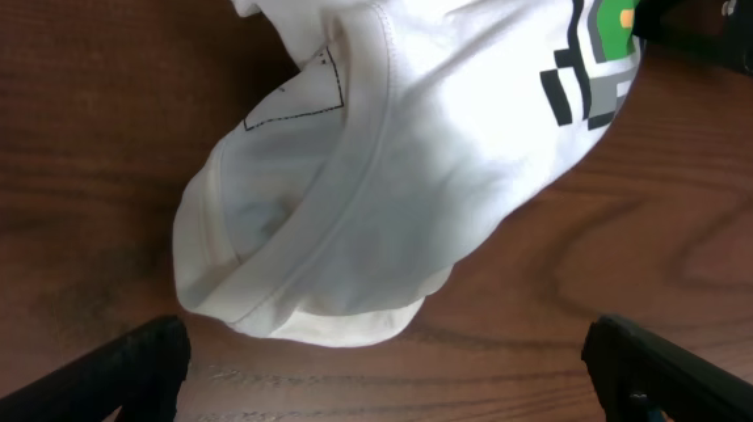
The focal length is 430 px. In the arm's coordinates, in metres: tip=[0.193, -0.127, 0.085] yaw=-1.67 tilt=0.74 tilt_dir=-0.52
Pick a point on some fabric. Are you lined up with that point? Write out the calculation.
Fabric: pixel (455, 96)
Going straight down, the gripper lands at: (331, 315)
Error right in the picture ≈ 0.045 m
Error up in the picture ≈ 0.083 m
Picture right, in the arm's axes = (cos(yaw), sin(yaw)) = (cos(-1.67), sin(-1.67)) = (-0.099, -0.995)
Picture up, in the arm's axes = (-sin(yaw), cos(yaw)) = (0.995, -0.099)
Move = error right · picture right + error up · picture up = 0.045 · (-0.099, -0.995) + 0.083 · (0.995, -0.099) = (0.078, -0.053) m
New position = tip + move = (0.193, -0.127) + (0.078, -0.053) = (0.271, -0.180) m
Length of the move = √(0.078² + (-0.053)²) = 0.094 m
Lined up (within 0.02 m)? 0.094 ≥ 0.02, so no
